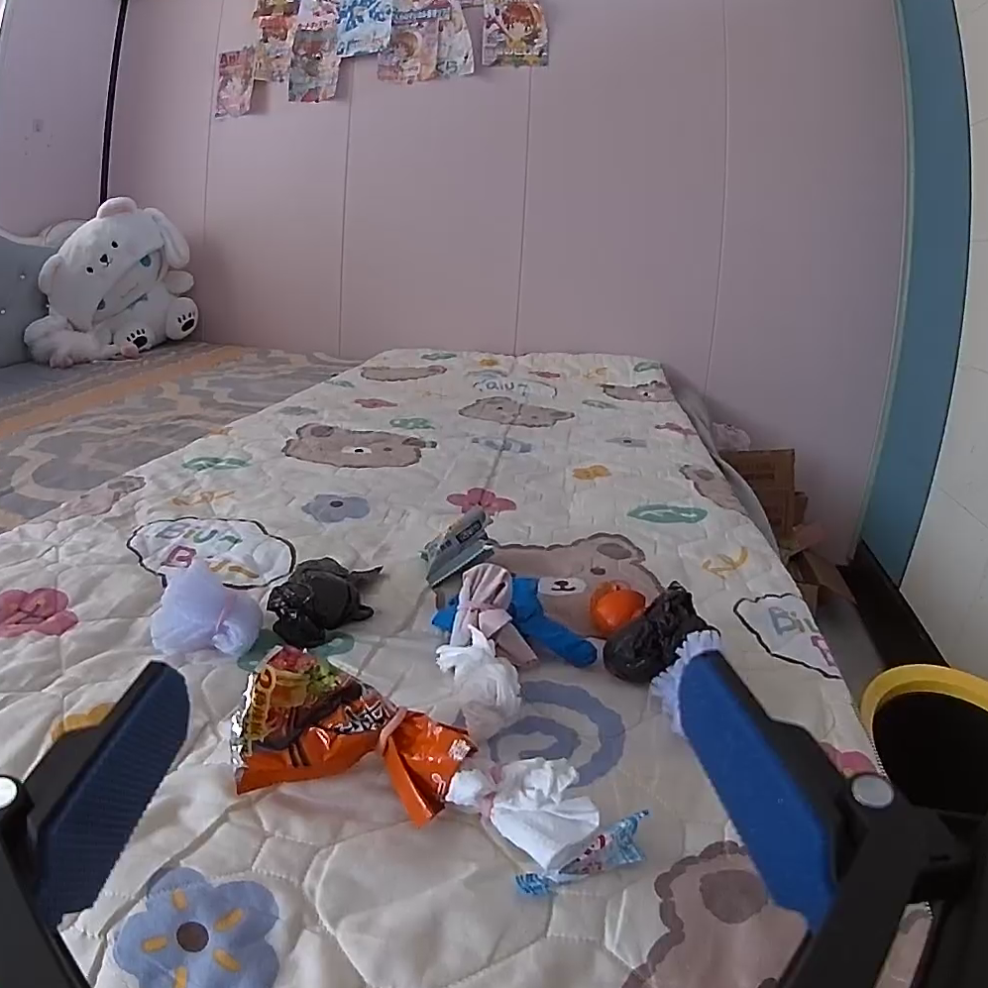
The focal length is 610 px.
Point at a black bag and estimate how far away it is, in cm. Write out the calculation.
Location: (318, 599)
Edges: (269, 594), (373, 613)
Size in pixels = sqrt((373 - 269)^2 + (613 - 594)^2) = 106 px
Real size: about 8.5 cm
Depth = focal length * real size / size in pixels = 610 * 8.5 / 106 = 48.9 cm
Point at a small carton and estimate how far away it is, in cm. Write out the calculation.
Location: (462, 542)
Edges: (426, 569), (486, 529)
Size in pixels = sqrt((486 - 426)^2 + (569 - 529)^2) = 72 px
Real size: about 6.5 cm
Depth = focal length * real size / size in pixels = 610 * 6.5 / 72 = 55.1 cm
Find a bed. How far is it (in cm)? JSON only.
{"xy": [392, 948], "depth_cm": 20.7}
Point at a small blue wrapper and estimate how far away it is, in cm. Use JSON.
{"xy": [585, 861], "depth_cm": 24.9}
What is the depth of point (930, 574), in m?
1.131
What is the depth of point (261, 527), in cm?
63.8
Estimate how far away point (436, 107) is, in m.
1.660
